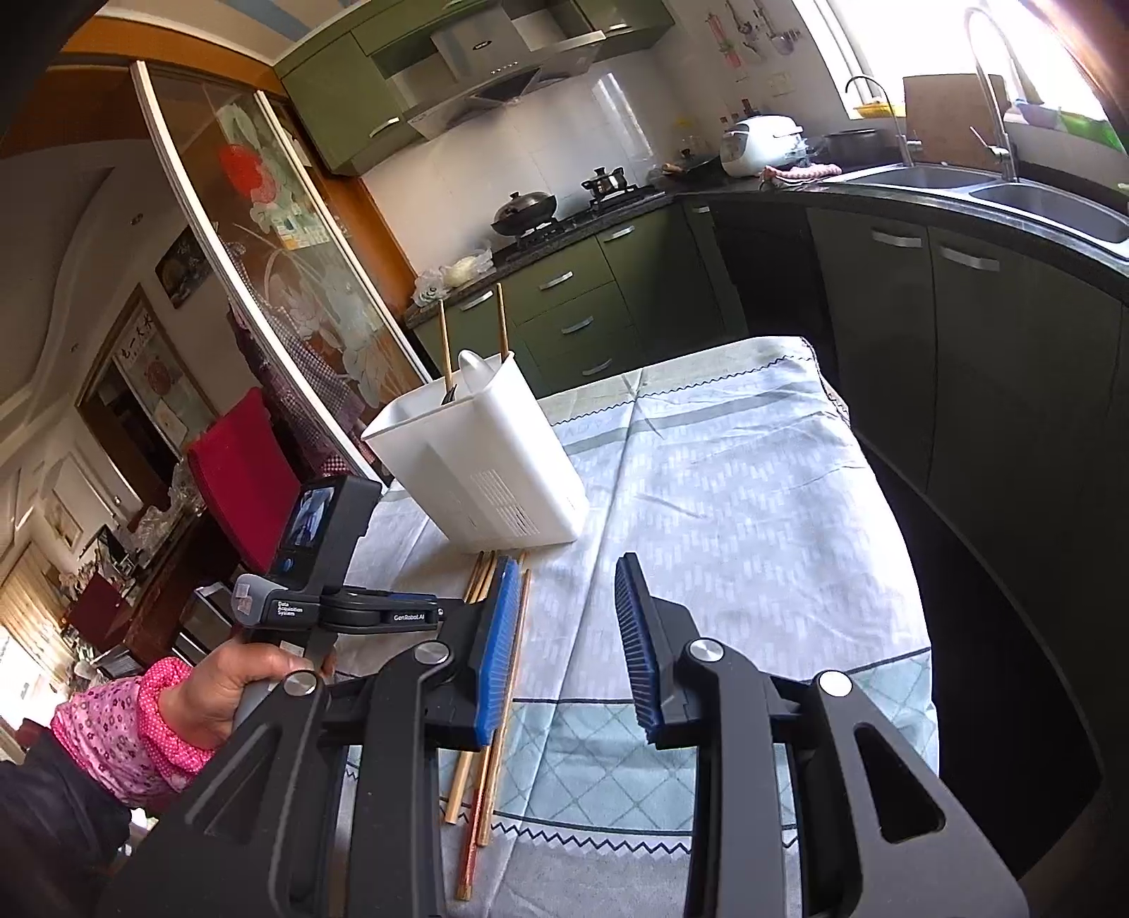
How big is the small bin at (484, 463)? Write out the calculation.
Actual size ~ 16.4 cm
Opposite edges: (430, 383), (520, 547)
Apparent size = sqrt((520 - 430)**2 + (547 - 383)**2) = 187 px
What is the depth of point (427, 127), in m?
1.470
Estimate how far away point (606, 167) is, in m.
1.845
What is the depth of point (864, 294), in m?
0.738
